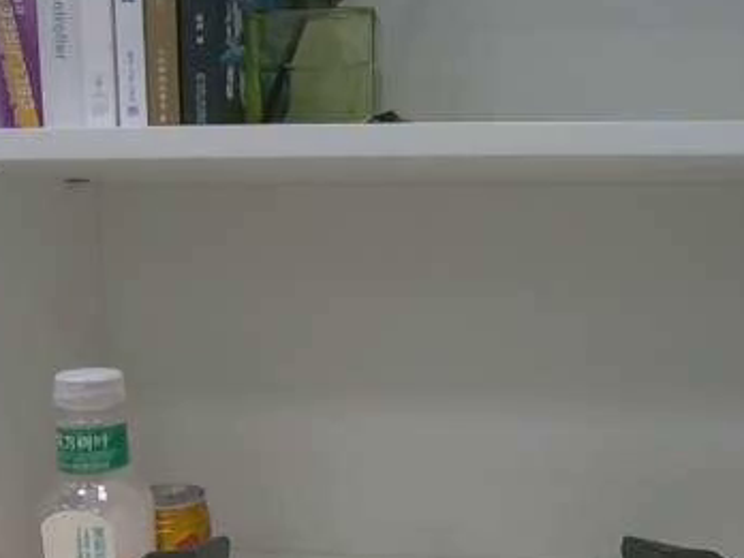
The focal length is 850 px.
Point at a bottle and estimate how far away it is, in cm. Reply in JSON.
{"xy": [311, 50], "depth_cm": 56.6}
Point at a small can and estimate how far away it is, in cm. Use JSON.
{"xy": [178, 503], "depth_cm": 61.9}
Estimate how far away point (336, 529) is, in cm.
74.9
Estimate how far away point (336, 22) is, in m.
0.561
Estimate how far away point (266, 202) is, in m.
0.710
